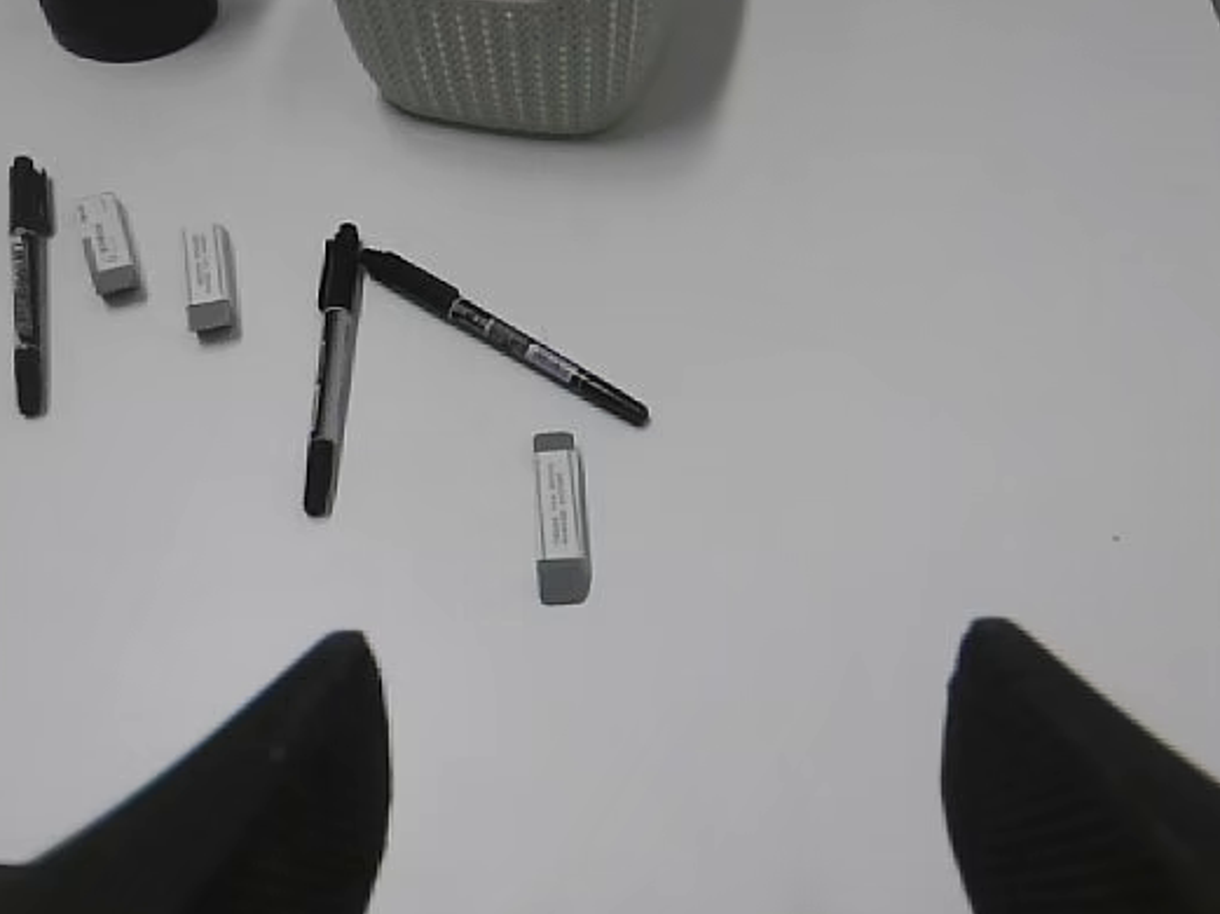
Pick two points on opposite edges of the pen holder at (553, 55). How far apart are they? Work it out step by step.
Physical size ~ 13.2 cm
Opposite edges: (352, 43), (659, 43)
Size in the image = 659 - 352 = 307 px
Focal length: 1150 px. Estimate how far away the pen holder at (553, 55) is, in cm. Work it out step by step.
Distance from the camera = focal length * physical size / size in the image = 1150 * 13.2 / 307 = 49.4 cm
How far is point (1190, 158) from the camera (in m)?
0.534
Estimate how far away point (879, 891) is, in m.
0.333
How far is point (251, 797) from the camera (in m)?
0.086
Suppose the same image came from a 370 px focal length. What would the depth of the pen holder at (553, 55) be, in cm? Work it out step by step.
Distance from the camera = focal length * physical size / size in the image = 370 * 13.2 / 307 = 15.9 cm
